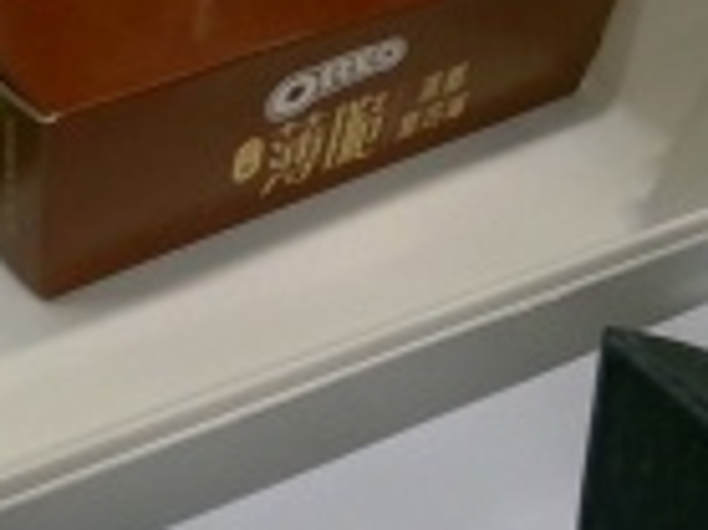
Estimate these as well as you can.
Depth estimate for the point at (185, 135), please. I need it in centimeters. Approx. 24.6 cm.
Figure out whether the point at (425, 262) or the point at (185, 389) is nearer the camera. The point at (185, 389).
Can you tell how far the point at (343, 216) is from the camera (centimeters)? Approx. 29.4 cm.
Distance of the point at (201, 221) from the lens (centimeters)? Approx. 27.0 cm.
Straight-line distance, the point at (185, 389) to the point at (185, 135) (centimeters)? Approx. 5.7 cm.
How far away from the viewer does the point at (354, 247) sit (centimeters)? Approx. 28.6 cm.
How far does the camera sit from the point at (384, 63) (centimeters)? Approx. 28.0 cm.
